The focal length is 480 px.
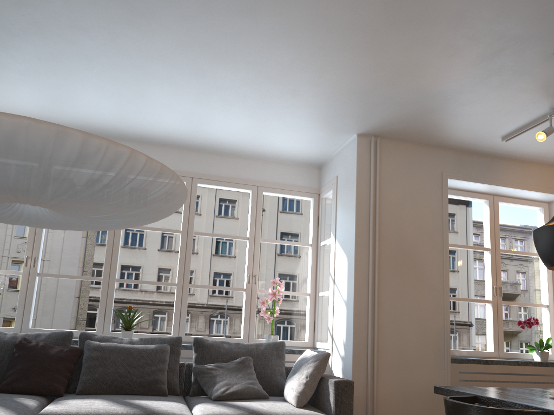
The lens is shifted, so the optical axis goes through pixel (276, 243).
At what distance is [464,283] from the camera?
163 ft

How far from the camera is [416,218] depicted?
442 cm

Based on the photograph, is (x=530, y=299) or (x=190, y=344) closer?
(x=190, y=344)

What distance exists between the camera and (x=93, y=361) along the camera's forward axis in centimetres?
362

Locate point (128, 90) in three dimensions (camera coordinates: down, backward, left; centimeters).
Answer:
(-122, -380, 118)

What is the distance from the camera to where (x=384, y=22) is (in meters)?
2.83

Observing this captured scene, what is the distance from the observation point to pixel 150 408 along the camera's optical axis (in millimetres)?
3124

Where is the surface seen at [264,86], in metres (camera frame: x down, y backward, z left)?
(-1.19, -3.63, 0.10)

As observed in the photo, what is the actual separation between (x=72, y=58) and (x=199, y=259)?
55874 mm

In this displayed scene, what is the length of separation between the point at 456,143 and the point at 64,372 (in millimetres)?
3885

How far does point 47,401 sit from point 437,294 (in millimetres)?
3303

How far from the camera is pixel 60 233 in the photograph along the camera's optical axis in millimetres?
57261

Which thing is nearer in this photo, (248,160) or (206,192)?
(248,160)

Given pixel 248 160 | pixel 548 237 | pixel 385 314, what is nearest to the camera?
pixel 548 237

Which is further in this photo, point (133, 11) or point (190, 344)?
point (190, 344)

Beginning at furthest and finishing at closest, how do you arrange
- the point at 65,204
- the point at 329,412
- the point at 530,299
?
the point at 530,299
the point at 329,412
the point at 65,204

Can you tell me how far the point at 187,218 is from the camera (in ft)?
15.8

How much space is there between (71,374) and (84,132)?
2.66 m

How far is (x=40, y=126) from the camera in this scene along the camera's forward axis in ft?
5.45

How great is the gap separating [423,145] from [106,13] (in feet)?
9.79

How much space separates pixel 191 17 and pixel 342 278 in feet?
8.33

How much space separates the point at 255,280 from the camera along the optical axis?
4.84 metres

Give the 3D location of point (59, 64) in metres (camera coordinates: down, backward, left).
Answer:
(-1.30, -3.46, 1.58)
